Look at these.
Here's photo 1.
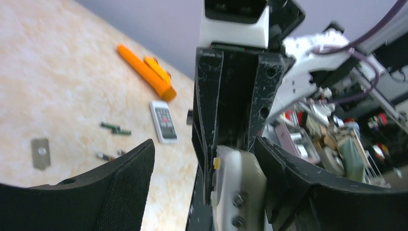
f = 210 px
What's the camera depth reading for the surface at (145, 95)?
approx. 61.4 cm
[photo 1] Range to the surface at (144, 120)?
approx. 56.0 cm
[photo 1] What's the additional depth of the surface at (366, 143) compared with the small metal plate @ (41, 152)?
approx. 388.4 cm
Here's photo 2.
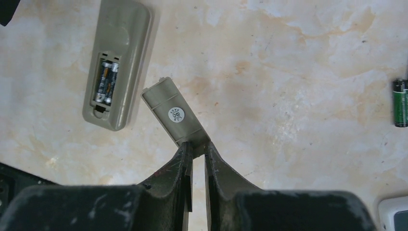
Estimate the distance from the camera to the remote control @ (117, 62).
approx. 20.3 cm
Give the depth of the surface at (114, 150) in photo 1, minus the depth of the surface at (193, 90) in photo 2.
24.1 cm
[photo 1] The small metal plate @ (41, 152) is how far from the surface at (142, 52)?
approx. 46.0 cm
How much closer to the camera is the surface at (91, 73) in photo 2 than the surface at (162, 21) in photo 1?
52.5 cm
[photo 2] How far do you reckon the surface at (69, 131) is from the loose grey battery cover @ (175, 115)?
approx. 18.0 cm
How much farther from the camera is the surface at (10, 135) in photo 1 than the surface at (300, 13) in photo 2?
17.3 cm
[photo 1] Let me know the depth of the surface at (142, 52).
approx. 72.4 cm
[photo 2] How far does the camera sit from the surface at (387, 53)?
approx. 18.5 cm
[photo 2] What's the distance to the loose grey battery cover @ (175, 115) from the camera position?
approx. 14.4 cm
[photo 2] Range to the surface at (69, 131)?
approx. 25.0 cm
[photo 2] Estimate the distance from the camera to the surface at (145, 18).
approx. 19.7 cm
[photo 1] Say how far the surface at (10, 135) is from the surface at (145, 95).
approx. 31.5 cm
